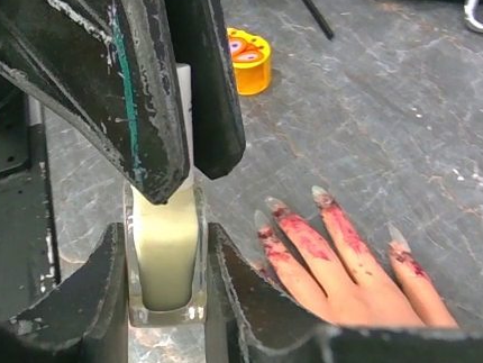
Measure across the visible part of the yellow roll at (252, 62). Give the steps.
True span ≈ 5.2 cm
Opposite edges: (247, 33), (258, 93)
Apparent span = √((258 - 247)² + (93 - 33)²) = 61 px
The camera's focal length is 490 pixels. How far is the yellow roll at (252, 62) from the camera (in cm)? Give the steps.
Distance = focal length · true span / apparent span = 490 · 5.2 / 61 = 41.8 cm
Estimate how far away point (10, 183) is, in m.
0.404
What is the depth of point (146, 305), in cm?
12.3
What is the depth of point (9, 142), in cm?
42.3
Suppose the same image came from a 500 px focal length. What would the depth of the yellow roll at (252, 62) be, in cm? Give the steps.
Distance = focal length · true span / apparent span = 500 · 5.2 / 61 = 42.6 cm
